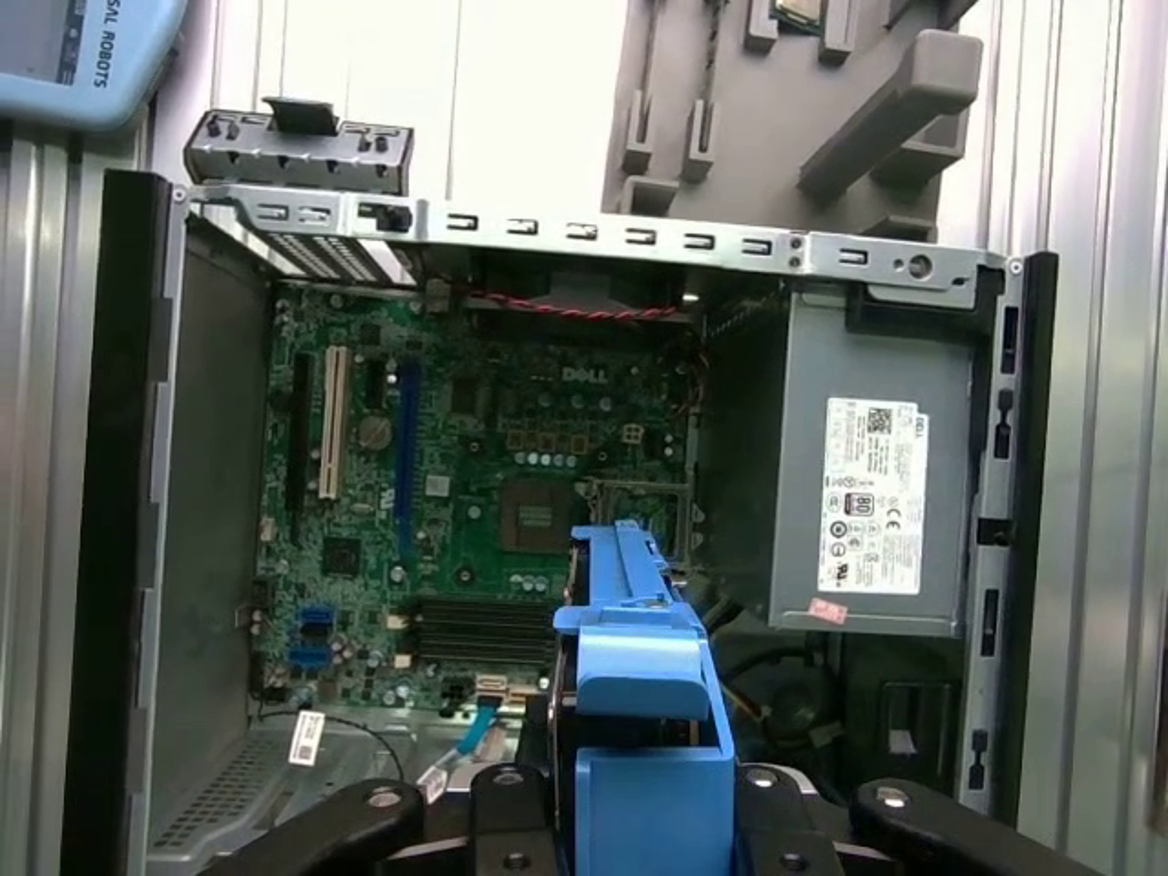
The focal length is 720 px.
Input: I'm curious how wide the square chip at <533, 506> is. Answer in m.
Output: 0.040 m
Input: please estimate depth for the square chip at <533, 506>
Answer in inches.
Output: 16.5 in
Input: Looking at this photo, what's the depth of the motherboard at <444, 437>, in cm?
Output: 41.7 cm
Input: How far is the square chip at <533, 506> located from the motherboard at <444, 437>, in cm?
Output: 6.5 cm
